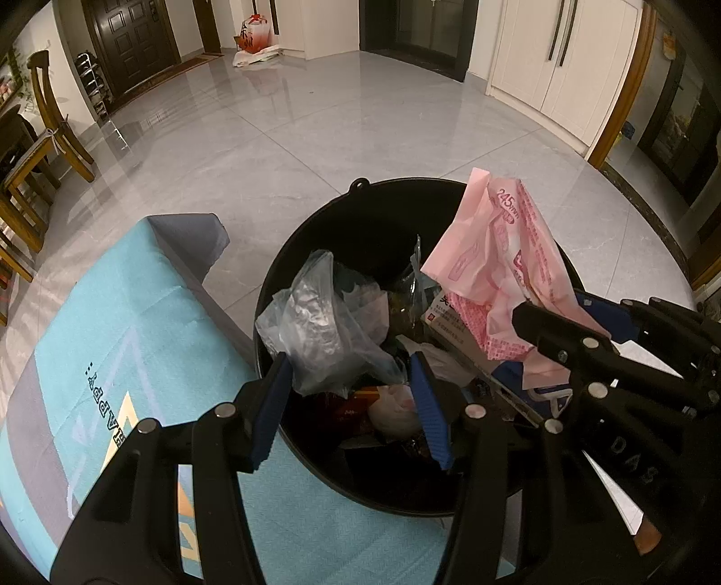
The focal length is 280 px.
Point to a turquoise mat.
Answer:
(104,342)

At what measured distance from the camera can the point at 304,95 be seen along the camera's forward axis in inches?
40.61

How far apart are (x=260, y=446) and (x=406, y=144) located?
3.008 ft

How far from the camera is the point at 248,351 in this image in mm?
215

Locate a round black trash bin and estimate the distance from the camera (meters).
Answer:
(311, 234), 0.176 meters

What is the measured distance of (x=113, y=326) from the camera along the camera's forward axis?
179 mm

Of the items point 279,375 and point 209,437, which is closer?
point 209,437

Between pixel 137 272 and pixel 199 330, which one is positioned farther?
pixel 137 272

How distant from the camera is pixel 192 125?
3.222 feet

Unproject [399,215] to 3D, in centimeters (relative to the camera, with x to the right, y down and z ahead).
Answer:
(3.9, -5.7, 20.9)

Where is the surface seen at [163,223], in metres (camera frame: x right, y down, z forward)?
(-0.223, -0.078, 0.273)

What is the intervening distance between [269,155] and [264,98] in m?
0.563

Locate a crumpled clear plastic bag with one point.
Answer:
(325,324)

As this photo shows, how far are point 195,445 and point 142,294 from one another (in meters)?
0.198

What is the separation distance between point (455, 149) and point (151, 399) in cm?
97.1

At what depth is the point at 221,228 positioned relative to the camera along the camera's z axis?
0.390 meters

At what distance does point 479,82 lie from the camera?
1056 millimetres

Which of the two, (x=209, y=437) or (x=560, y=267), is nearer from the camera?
(x=209, y=437)

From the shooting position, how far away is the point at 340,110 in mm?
926

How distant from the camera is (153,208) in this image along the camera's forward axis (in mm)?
713
